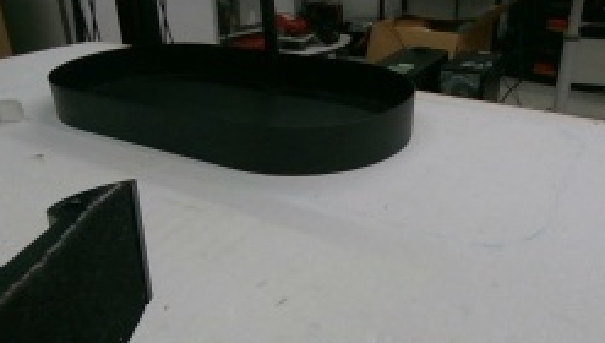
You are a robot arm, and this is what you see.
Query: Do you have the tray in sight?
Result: Yep
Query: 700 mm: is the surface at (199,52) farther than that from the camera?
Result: Nope
